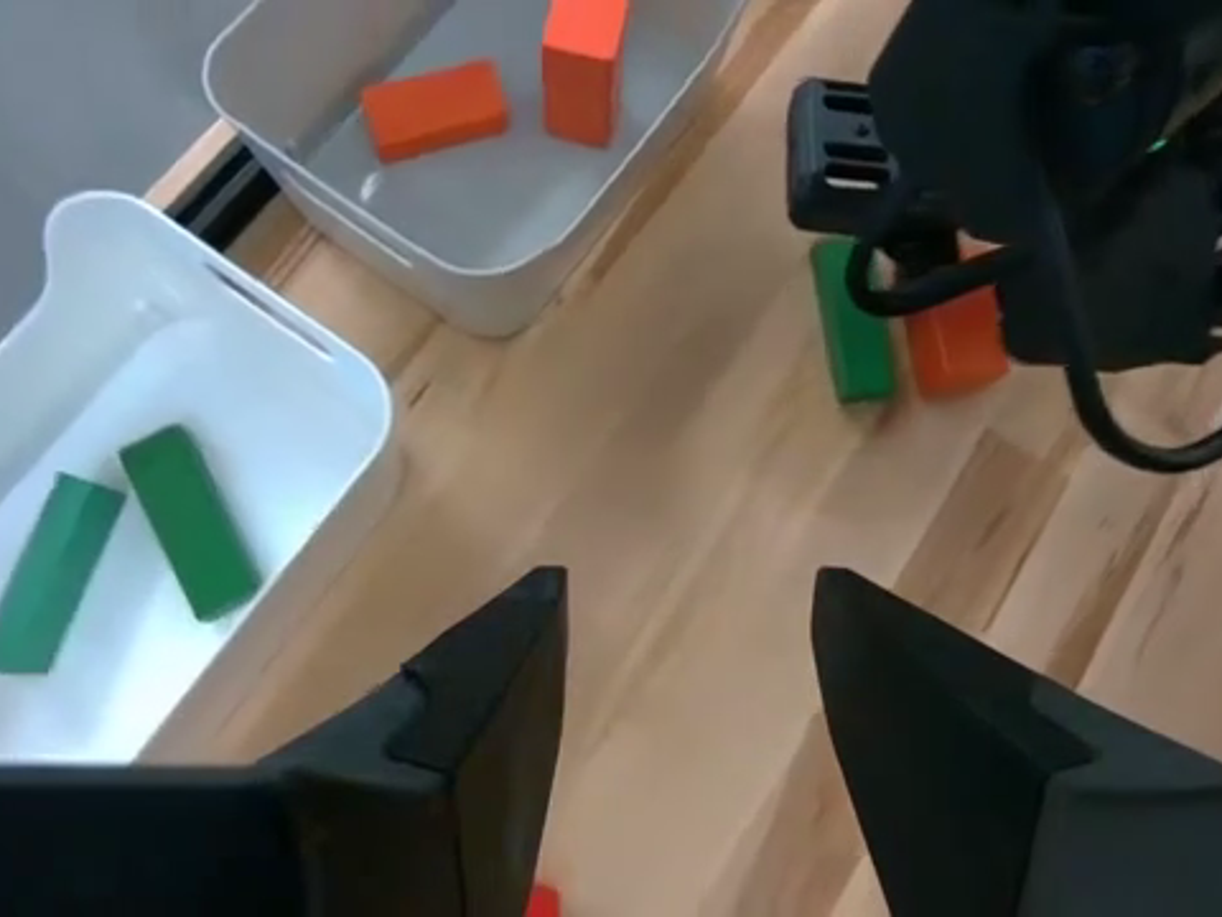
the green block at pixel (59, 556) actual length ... 7.3 cm
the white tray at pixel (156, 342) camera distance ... 33.7 cm
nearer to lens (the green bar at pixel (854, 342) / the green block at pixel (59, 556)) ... the green block
